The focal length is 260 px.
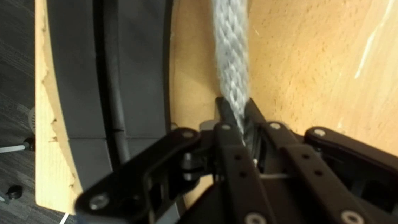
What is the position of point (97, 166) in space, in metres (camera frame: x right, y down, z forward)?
(-0.066, 0.036, 0.167)

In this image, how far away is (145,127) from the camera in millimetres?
156

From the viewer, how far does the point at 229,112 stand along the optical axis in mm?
146

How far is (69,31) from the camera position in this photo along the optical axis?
13.7 centimetres

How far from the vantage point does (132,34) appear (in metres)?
0.136

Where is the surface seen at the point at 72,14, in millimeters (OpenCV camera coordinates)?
(-67, -51, 134)

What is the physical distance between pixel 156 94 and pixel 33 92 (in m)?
1.382

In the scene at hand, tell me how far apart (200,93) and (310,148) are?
0.084m

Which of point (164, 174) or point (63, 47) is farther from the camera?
point (63, 47)

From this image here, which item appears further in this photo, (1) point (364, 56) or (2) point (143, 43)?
(1) point (364, 56)

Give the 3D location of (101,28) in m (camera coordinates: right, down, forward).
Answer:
(-0.053, -0.045, 0.139)

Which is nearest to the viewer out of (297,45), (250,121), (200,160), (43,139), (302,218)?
(302,218)

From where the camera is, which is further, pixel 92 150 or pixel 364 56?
pixel 364 56

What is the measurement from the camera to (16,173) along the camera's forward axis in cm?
147.3

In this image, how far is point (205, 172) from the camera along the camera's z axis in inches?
4.95

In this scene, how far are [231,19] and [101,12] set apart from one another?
69 mm

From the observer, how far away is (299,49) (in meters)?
0.205

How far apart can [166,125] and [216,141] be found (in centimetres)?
5.0

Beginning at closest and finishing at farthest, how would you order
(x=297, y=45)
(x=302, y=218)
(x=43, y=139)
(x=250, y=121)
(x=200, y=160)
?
(x=302, y=218) < (x=200, y=160) < (x=250, y=121) < (x=297, y=45) < (x=43, y=139)

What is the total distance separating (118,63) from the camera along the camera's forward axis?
14.4 centimetres

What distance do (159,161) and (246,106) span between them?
7.6cm

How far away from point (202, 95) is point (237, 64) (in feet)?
0.124

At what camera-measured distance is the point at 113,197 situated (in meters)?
0.082
